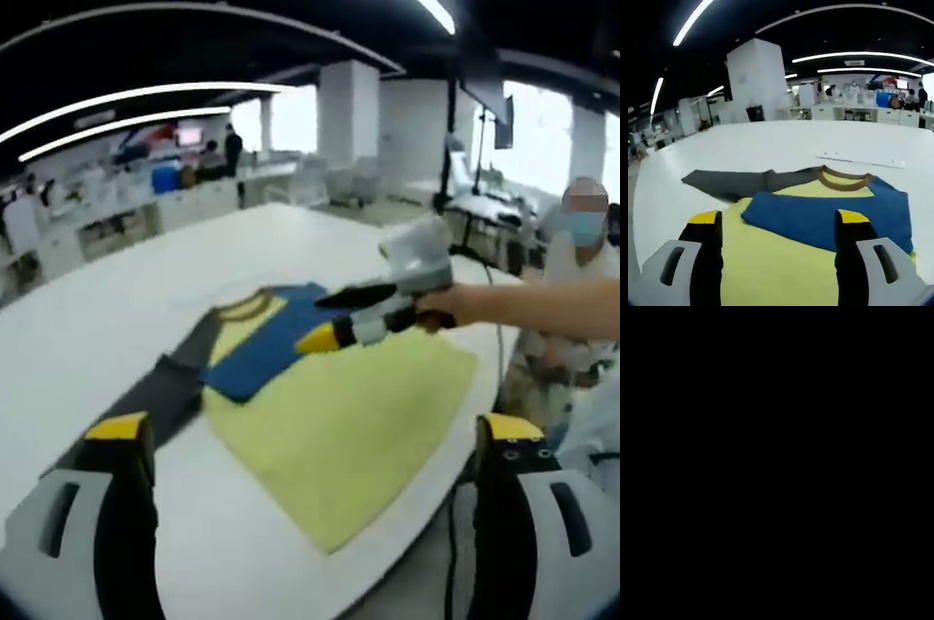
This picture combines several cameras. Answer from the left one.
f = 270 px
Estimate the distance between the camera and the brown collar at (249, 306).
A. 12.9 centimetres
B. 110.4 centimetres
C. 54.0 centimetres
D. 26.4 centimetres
C. 54.0 centimetres
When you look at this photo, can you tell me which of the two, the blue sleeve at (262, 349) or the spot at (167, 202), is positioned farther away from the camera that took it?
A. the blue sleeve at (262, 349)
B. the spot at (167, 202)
B. the spot at (167, 202)
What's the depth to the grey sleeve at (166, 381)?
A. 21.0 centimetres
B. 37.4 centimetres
B. 37.4 centimetres
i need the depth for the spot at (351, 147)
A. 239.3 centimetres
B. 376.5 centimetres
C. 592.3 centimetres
B. 376.5 centimetres
